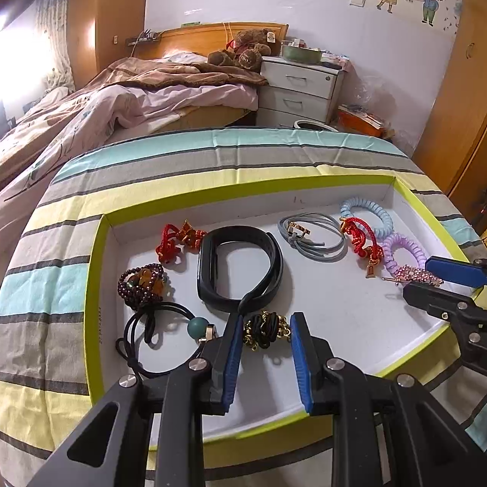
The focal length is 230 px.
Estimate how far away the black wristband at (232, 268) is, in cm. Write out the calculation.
True span ≈ 5.0 cm
Opposite edges: (198, 266), (282, 273)
Span in pixels = sqrt((282 - 198)^2 + (273 - 266)^2) = 84 px
Depth = focal length * true span / span in pixels = 230 * 5.0 / 84 = 13.7 cm
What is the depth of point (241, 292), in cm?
14.9
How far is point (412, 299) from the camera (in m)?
0.141
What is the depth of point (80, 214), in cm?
17.6
